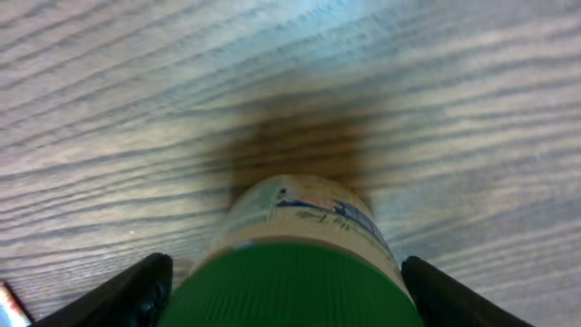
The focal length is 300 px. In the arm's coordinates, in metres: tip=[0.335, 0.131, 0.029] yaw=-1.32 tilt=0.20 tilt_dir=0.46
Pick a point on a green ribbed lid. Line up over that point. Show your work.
Green ribbed lid: at (273, 284)
Spot straight below the gripper: (291, 221)
Offset right in the picture ≈ -0.002 m
Offset up in the picture ≈ 0.017 m, after correcting for the viewing angle (in raw pixels, the point is below the landing spot)
Picture right, in the arm's axes = (cos(yaw), sin(yaw)) = (cos(-1.32), sin(-1.32)) = (0.248, -0.969)
Picture up, in the arm's axes = (-sin(yaw), cos(yaw)) = (0.969, 0.248)
Move = offset right · picture right + offset up · picture up = -0.002 · (0.248, -0.969) + 0.017 · (0.969, 0.248) = (0.016, 0.006) m
Target = tip + move = (0.335, 0.131) + (0.016, 0.006) = (0.351, 0.137) m
Length of the move = √(0.016² + 0.006²) = 0.017 m
Lined up before moving (within 0.02 m)? 0.017 < 0.02, so yes
